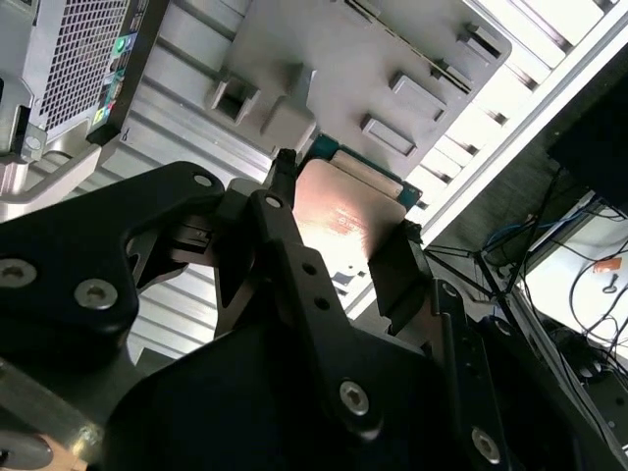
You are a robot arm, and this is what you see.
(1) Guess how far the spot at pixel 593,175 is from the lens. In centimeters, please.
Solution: 107.9cm
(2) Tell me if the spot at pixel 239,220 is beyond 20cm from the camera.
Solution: no
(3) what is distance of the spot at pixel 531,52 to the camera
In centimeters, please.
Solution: 35.5cm
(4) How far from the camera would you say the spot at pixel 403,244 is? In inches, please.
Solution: 5.5in
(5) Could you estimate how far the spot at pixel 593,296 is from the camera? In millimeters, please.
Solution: 1444mm
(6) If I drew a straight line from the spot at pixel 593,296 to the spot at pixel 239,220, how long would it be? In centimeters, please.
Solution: 173.3cm
